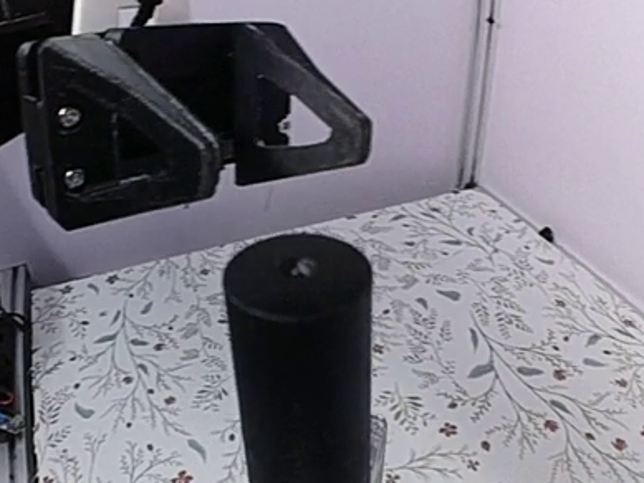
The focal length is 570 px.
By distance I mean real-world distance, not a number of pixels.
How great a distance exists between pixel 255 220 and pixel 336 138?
0.649 metres

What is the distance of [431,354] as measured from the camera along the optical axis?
0.589m

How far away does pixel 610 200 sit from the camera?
68.5 centimetres

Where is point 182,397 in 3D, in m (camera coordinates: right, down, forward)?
(-0.138, 0.156, 0.536)

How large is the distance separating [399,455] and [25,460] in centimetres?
35.3

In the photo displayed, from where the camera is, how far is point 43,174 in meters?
0.176

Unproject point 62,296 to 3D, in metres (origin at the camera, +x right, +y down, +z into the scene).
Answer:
(-0.332, 0.070, 0.667)

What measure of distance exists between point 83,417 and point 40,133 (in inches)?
16.64

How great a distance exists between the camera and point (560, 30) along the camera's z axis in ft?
2.271

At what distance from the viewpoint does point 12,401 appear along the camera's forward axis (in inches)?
19.50

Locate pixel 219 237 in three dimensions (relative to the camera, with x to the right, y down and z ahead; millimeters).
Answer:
(-148, -6, 808)

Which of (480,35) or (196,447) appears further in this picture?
(480,35)

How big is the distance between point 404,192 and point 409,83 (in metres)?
0.184

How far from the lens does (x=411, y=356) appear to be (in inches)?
23.19

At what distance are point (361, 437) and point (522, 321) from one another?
620 millimetres

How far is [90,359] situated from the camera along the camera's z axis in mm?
575

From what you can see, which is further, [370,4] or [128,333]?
[370,4]

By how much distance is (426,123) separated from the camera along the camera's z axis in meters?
0.880

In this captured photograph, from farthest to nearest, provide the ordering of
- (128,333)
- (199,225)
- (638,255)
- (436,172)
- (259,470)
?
(436,172) > (199,225) > (638,255) > (128,333) > (259,470)

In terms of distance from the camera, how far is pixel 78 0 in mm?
205

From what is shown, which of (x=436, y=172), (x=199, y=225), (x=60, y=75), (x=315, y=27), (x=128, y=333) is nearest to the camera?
(x=60, y=75)

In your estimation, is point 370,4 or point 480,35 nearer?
point 370,4

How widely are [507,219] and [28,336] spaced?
68.4 cm
